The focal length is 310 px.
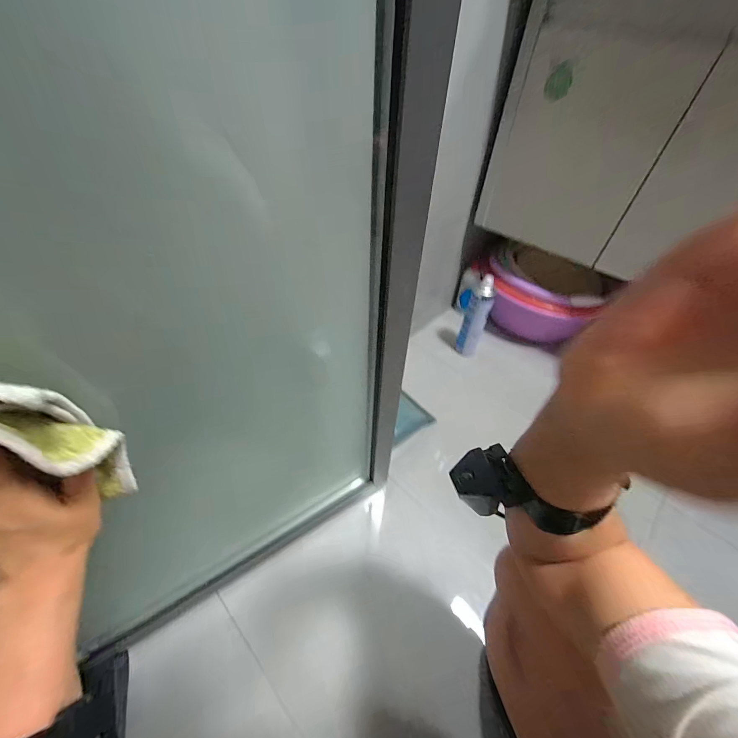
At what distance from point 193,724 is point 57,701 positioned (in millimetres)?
389

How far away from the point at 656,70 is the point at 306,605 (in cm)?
114.6

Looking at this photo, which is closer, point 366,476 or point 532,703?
point 532,703

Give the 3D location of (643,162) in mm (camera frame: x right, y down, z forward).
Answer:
(524, -393, 599)

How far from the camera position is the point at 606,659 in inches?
7.51

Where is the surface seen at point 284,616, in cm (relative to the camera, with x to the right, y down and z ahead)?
(-15.5, 45.3, 57.5)

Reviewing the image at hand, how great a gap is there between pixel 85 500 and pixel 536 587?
371mm

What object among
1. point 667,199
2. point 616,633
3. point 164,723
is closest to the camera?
point 616,633

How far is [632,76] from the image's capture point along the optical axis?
23.23 inches

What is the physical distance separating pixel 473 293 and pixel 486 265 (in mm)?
176

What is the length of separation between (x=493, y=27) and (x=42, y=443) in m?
0.960

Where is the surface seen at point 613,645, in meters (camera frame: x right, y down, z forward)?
(0.147, 0.166, 0.189)

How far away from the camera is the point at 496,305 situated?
0.963 m

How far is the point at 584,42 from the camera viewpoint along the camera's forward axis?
587 millimetres

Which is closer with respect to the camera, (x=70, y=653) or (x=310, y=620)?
(x=70, y=653)

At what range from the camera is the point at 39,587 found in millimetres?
229

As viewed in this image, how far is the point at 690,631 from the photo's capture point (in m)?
0.177

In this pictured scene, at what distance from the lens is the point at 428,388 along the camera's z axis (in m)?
1.073

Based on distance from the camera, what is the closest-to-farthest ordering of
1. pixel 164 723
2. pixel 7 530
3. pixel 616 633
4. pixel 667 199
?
pixel 616 633, pixel 7 530, pixel 164 723, pixel 667 199

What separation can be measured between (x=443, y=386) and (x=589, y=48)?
0.822m

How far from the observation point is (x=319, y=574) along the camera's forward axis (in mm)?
617

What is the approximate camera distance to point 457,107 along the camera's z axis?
0.735 meters

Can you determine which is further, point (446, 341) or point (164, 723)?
point (446, 341)
